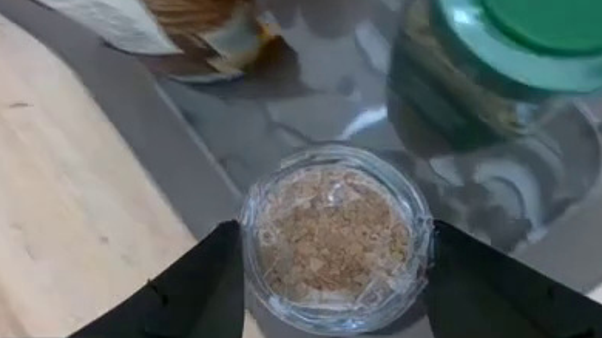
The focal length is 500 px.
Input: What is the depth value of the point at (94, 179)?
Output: 21.7 cm
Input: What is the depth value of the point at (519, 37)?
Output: 8.5 cm
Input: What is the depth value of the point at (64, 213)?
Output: 21.9 cm
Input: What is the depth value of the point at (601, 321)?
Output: 6.4 cm
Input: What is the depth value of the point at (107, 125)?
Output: 21.7 cm
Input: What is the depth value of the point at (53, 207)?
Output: 22.0 cm
